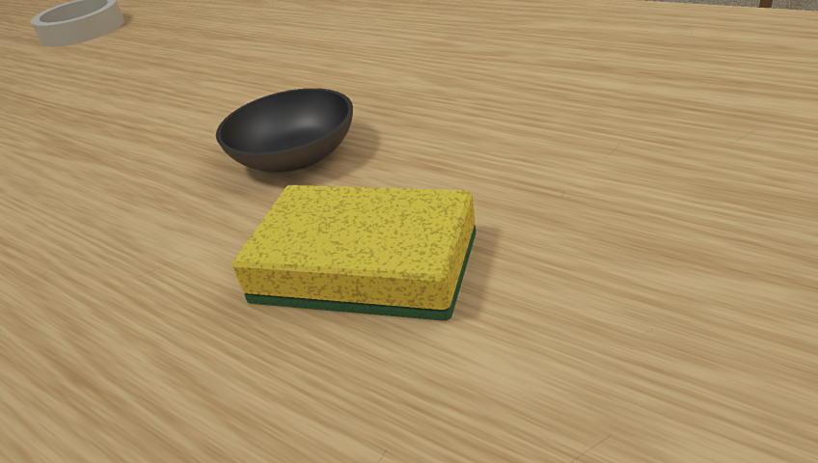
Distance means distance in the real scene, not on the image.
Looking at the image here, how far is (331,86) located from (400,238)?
256mm

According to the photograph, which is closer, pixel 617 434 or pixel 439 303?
pixel 617 434

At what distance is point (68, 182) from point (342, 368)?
28.7 centimetres

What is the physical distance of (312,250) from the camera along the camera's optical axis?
30.2 centimetres

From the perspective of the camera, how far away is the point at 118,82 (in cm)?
59.5

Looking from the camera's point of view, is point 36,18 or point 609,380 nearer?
point 609,380

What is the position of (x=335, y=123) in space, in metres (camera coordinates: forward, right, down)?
(0.441, -0.051, -0.074)

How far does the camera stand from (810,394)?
23.5 cm

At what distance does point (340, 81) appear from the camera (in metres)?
0.523

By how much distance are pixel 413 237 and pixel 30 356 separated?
0.638ft

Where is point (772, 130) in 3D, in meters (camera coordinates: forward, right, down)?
(0.376, 0.212, -0.059)

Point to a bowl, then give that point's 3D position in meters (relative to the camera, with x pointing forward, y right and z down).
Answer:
[286,129], at (0.454, -0.086, -0.072)

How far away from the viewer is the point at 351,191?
338mm

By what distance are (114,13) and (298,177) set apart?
1.527ft

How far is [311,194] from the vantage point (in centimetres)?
34.1

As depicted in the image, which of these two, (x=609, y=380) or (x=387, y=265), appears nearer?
(x=609, y=380)

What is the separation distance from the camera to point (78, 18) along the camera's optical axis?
27.56 inches

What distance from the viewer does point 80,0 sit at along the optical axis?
0.764m
